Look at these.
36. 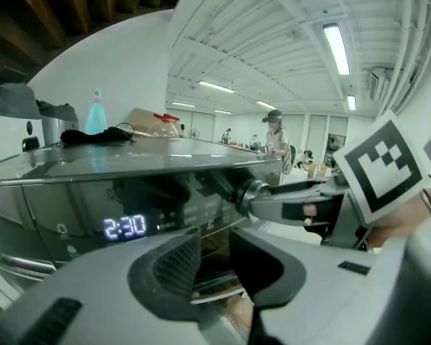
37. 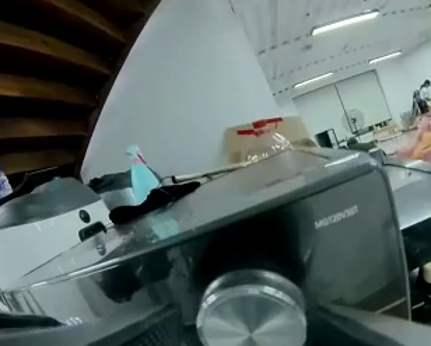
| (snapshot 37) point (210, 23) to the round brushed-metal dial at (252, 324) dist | 1986 mm |
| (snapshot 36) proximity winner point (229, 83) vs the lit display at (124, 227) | the lit display at (124, 227) |
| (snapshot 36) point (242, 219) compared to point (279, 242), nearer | point (279, 242) |
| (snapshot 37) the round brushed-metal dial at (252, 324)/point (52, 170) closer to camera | the round brushed-metal dial at (252, 324) |
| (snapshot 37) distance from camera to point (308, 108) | 6358 mm |
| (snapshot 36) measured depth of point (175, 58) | 2251 mm |
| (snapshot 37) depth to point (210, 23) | 1588 mm |
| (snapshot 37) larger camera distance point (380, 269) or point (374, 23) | point (374, 23) |
